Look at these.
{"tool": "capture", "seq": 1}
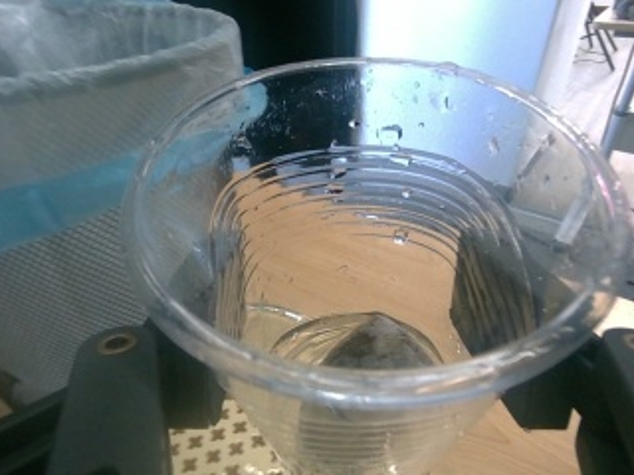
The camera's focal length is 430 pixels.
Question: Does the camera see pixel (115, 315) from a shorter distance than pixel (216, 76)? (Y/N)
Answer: N.

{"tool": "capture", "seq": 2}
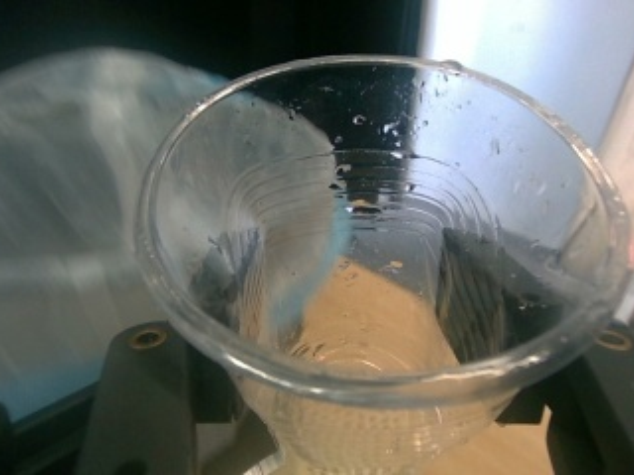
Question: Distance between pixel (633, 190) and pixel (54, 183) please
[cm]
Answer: 285.4 cm.

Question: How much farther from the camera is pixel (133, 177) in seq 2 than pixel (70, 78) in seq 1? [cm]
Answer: 14.8 cm.

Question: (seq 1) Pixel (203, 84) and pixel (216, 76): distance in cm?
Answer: 1.1 cm.

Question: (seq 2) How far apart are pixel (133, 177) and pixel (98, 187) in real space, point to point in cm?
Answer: 2.5 cm.

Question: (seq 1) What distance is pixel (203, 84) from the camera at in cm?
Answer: 20.9 cm.

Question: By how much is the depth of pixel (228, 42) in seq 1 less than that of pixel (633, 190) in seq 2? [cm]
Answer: 216.1 cm.

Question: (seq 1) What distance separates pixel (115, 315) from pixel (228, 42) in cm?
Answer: 17.0 cm.

